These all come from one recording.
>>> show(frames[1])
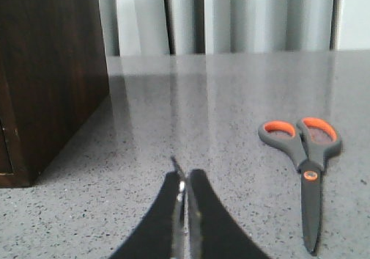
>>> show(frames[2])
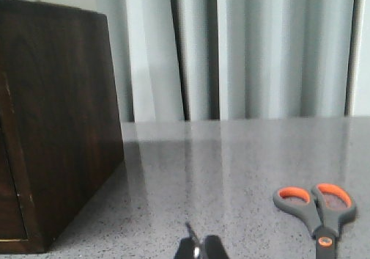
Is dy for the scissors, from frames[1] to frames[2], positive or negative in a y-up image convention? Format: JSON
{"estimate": "negative"}
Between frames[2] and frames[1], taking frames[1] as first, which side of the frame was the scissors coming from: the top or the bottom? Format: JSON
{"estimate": "the top"}
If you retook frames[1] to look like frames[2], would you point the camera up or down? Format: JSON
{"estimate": "up"}
